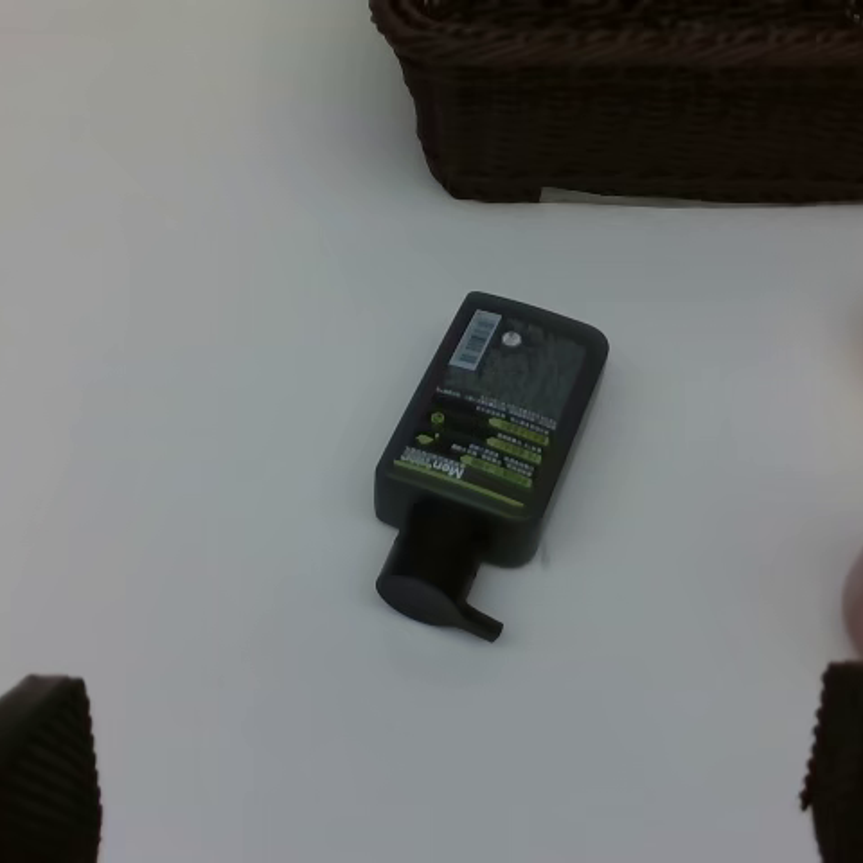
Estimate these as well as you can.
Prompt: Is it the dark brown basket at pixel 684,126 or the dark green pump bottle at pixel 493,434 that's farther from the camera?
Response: Probably the dark brown basket.

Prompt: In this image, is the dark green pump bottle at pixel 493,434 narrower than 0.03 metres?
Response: No

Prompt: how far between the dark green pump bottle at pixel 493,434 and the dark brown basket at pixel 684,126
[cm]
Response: 18.1 centimetres or so.

